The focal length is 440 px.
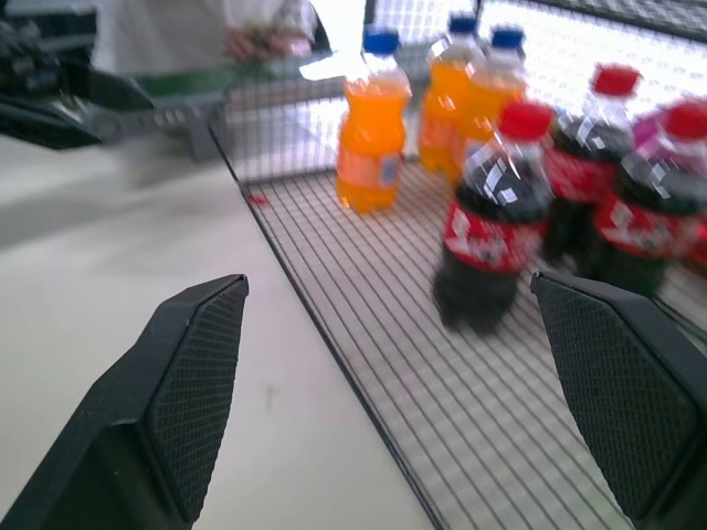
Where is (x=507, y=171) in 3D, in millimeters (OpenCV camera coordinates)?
(91, -53, 252)

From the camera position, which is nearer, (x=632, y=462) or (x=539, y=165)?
(x=632, y=462)

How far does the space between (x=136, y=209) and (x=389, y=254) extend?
0.24 meters

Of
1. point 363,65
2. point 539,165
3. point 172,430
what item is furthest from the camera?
point 363,65

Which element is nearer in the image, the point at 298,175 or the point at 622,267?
the point at 622,267

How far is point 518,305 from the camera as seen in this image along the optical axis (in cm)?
33.7

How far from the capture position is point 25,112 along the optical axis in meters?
0.30

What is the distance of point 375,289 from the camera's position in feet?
1.13

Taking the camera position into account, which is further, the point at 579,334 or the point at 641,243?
the point at 641,243

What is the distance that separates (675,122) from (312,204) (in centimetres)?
29.3

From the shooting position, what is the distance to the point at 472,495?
0.23 m

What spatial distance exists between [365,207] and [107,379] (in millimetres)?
371

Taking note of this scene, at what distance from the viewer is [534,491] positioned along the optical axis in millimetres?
228

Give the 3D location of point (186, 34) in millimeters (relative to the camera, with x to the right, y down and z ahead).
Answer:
(-318, -444, 844)

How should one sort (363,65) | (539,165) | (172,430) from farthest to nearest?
(363,65) → (539,165) → (172,430)

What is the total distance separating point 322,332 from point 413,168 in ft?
0.88

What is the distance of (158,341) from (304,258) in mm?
301

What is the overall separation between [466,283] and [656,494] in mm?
227

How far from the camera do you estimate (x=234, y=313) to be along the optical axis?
0.305ft

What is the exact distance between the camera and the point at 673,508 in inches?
2.47

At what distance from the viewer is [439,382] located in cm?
27.9

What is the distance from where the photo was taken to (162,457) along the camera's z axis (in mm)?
60

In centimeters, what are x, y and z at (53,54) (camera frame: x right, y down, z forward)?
(-21.7, -15.2, 31.7)
